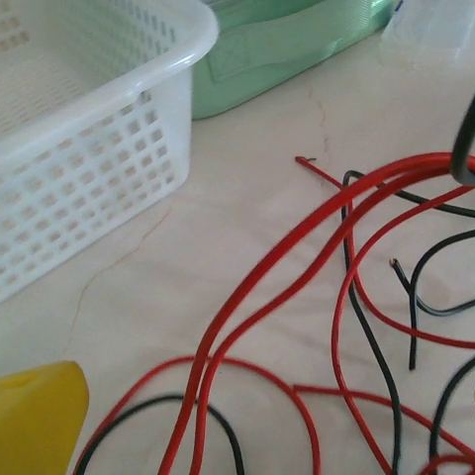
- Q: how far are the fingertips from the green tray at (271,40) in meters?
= 0.26
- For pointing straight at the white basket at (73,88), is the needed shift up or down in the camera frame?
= up
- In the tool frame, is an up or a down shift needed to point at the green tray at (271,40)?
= up
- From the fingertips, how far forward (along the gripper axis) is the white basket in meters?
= 0.30
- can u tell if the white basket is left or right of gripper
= left
